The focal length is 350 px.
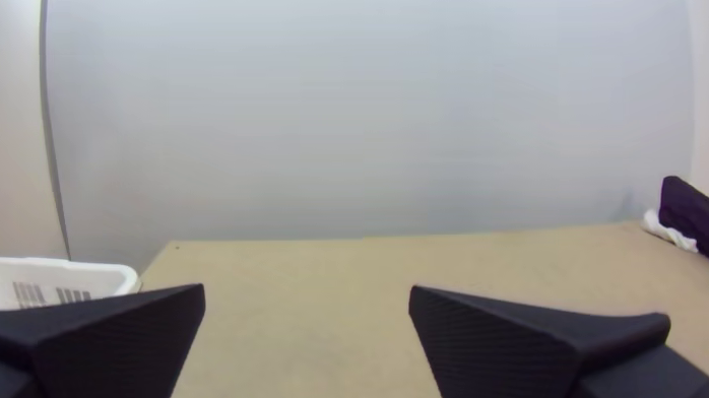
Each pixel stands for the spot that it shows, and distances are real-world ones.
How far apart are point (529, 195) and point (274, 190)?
1.816 ft

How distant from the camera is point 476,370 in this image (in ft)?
0.234

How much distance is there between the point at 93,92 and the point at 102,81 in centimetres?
3.2

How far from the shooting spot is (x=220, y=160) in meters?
0.631

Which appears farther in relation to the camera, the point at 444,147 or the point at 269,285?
the point at 444,147

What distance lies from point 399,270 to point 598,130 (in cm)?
65.6

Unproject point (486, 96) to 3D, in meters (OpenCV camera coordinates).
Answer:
(0.269, -0.203, 0.653)

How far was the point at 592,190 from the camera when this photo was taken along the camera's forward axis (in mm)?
743

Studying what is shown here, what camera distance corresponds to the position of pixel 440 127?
66.0 centimetres

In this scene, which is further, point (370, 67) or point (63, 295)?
point (370, 67)

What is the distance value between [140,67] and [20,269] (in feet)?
1.462

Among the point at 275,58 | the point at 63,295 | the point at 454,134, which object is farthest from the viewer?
the point at 454,134

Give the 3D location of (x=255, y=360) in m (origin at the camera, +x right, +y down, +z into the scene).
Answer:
(-0.087, 0.148, 0.286)

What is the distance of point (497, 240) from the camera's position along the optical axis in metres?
0.556

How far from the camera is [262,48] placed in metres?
0.582

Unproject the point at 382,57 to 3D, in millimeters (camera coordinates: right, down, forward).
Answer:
(57, -261, 611)

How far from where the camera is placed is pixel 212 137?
0.617m

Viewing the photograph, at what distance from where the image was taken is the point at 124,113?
22.85 inches

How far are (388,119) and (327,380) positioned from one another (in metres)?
0.490

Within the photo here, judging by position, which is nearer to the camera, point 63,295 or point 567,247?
point 63,295

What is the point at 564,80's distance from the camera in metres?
0.659

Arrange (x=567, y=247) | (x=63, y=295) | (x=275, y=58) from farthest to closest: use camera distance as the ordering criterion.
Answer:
(x=275, y=58) > (x=567, y=247) > (x=63, y=295)

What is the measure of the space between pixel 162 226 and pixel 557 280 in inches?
28.54
